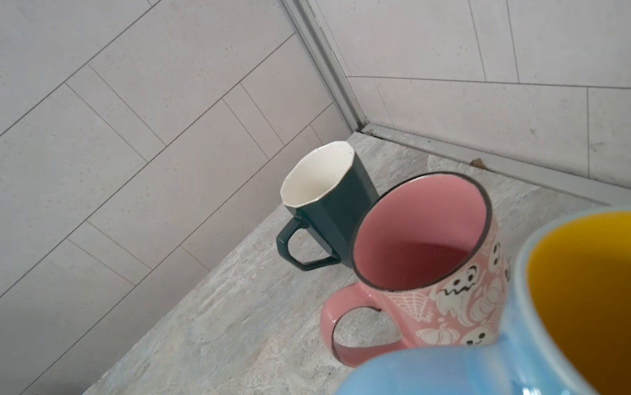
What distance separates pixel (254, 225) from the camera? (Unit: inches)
roughly 25 inches
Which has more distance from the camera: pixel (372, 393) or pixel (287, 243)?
pixel (287, 243)
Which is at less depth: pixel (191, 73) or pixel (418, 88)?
pixel (418, 88)
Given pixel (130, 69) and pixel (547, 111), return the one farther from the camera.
pixel (130, 69)
